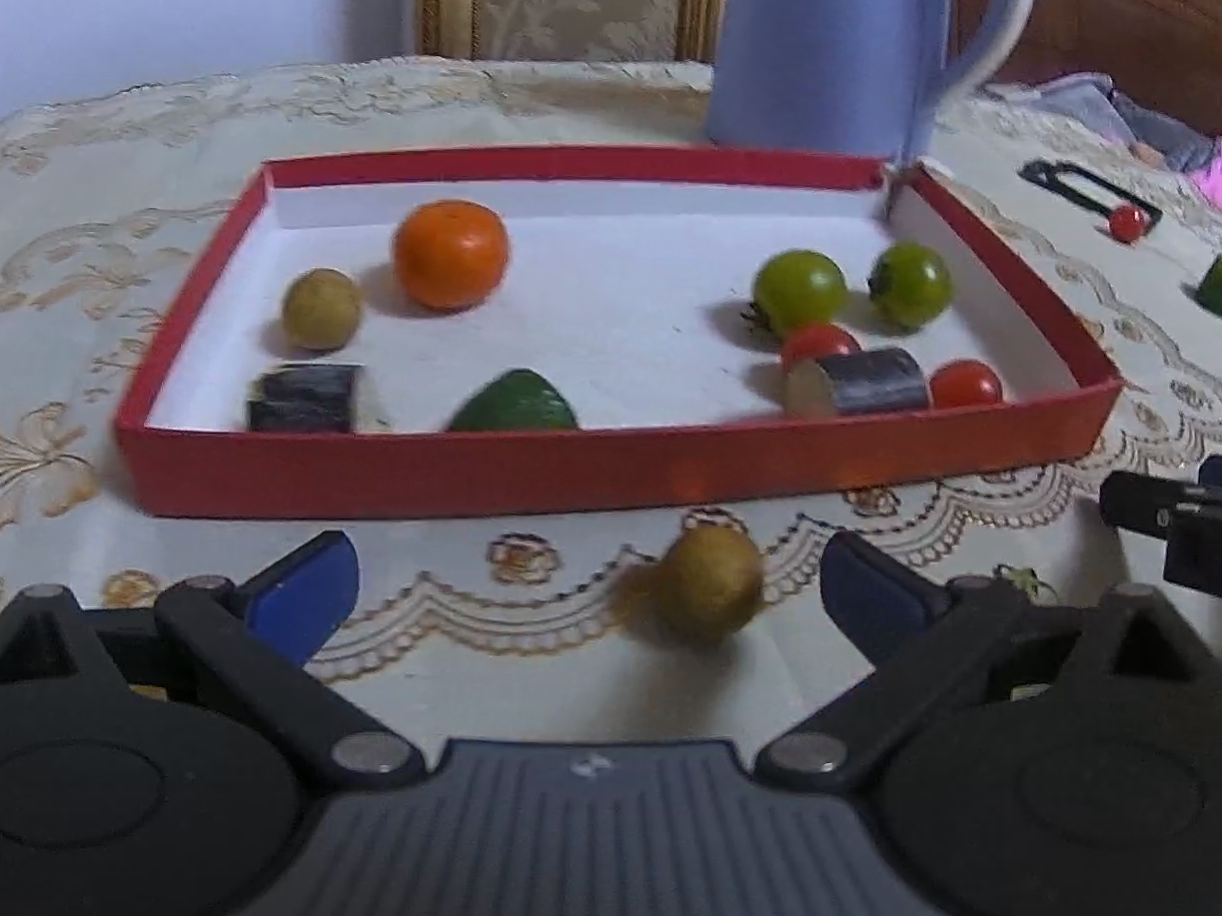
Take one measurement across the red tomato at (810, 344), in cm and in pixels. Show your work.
True size ~ 2.3 cm
Edge pixels: (780, 353), (849, 333)
Apparent size = sqrt((849 - 780)**2 + (353 - 333)**2) = 72 px
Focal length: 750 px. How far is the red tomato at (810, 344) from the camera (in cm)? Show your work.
Distance = focal length * true size / apparent size = 750 * 2.3 / 72 = 24.0 cm
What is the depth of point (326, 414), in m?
0.173
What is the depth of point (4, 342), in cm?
23.4
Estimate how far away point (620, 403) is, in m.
0.234
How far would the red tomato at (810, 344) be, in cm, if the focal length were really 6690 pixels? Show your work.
Distance = focal length * true size / apparent size = 6690 * 2.3 / 72 = 213.7 cm
